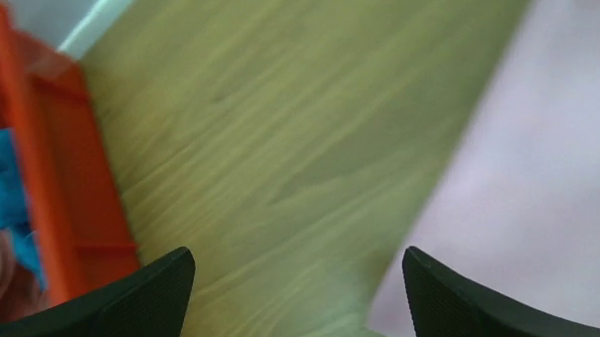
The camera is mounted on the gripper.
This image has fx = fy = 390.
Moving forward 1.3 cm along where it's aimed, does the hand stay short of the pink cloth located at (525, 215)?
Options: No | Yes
Yes

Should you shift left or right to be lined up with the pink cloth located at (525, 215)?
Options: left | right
right

